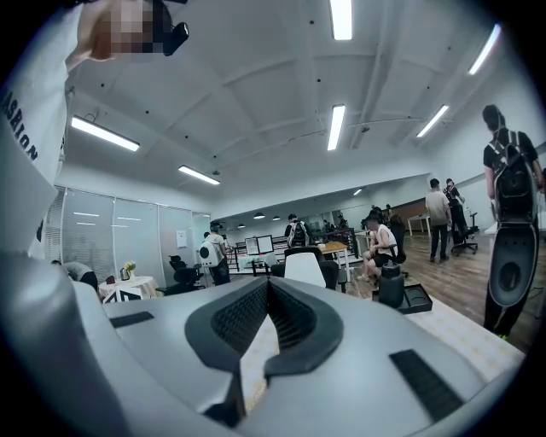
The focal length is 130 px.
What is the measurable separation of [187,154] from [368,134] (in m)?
5.026

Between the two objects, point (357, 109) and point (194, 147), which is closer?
point (357, 109)

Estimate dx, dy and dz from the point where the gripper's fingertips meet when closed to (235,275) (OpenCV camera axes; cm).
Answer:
(-128.2, 204.9, 404.9)

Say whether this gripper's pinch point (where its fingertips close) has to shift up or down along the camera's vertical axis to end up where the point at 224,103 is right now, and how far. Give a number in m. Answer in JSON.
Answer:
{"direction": "up", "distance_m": 2.167}

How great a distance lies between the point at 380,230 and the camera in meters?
1.696

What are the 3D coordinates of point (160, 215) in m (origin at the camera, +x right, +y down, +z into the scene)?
(-2.814, 0.016, 2.667)

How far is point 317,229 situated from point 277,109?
4.408m

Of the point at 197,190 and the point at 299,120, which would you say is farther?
the point at 197,190

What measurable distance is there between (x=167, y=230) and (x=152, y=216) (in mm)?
541

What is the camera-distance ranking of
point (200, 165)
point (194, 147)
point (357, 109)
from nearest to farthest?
point (357, 109), point (194, 147), point (200, 165)

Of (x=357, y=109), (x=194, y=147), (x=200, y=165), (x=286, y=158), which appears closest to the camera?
(x=357, y=109)

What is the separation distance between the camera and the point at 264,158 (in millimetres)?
3893

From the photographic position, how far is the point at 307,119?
253.5cm

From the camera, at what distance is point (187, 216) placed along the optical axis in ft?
11.494

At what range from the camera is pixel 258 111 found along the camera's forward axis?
89.29 inches

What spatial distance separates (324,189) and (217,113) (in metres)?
3.257

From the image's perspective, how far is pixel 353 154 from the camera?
3.369 meters

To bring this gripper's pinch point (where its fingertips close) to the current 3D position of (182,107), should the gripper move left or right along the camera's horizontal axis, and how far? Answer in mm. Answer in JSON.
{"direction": "left", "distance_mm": 1660}

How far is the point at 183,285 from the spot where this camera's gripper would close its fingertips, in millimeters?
1316

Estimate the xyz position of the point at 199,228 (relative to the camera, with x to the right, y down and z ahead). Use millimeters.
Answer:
(-2384, 439, 3882)

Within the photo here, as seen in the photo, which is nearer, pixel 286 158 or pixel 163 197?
pixel 163 197

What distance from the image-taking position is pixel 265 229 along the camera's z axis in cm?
543.4

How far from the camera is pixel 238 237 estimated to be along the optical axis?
560.3cm

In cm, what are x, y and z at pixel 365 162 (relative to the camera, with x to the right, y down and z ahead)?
(283.0, -158.5, 324.6)

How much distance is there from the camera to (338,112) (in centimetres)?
148.0

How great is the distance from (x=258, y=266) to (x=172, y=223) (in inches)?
105.13

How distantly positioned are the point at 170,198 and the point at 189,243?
141.9 cm
